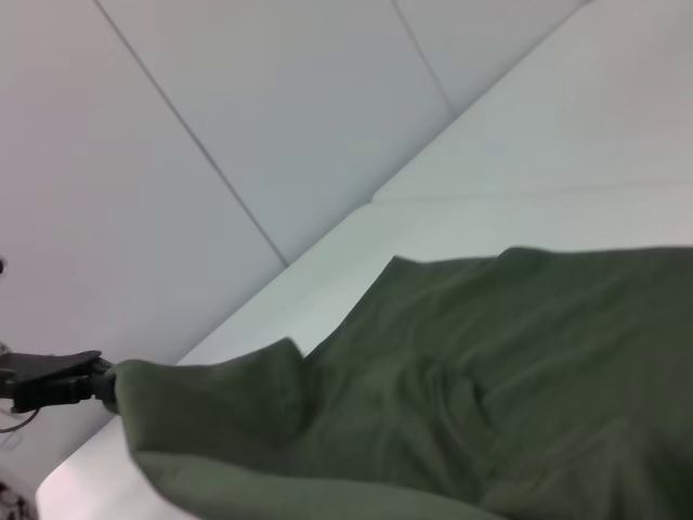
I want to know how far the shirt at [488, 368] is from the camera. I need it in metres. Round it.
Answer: Approximately 0.48 metres.
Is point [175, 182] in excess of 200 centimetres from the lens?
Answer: No.
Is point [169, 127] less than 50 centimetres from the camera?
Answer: No.
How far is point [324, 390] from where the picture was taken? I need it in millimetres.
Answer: Approximately 585 millimetres.
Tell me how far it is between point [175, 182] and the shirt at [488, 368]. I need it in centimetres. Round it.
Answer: Approximately 59 centimetres.
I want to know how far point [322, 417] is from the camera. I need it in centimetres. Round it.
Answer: Approximately 55 centimetres.
